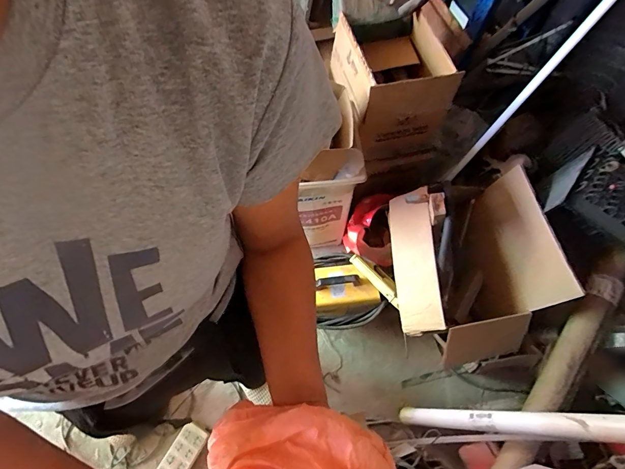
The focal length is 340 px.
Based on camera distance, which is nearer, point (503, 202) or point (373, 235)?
point (503, 202)

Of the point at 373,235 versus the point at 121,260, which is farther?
the point at 373,235

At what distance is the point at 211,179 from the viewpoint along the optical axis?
0.195 m

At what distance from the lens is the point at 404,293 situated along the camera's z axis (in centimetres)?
104.1

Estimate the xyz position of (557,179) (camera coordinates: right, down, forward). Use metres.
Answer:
(0.743, -0.167, 1.031)

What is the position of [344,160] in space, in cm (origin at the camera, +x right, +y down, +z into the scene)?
(8.7, -19.9, 91.8)

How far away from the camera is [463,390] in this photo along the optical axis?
1.130 meters

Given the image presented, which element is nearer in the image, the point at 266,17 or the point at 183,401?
the point at 266,17

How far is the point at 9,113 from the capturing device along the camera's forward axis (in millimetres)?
137

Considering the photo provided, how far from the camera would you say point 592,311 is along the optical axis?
0.990 meters

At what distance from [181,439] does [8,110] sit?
1.207 meters

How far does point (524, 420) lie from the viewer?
0.800 m

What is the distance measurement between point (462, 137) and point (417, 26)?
0.461 meters

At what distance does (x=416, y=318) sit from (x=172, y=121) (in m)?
0.936

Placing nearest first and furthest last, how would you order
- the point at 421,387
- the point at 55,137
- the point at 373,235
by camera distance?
the point at 55,137 < the point at 421,387 < the point at 373,235

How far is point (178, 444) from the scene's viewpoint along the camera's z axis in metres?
1.069

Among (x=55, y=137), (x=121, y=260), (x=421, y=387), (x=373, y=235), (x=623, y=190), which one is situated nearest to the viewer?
(x=55, y=137)

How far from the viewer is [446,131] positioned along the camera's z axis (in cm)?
142.8

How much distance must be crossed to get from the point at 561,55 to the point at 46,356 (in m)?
1.128

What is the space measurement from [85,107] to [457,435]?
3.577 ft

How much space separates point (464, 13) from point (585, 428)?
5.550 feet

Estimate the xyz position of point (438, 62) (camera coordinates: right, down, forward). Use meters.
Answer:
(0.372, -0.507, 1.003)

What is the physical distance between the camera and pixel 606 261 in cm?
105.1
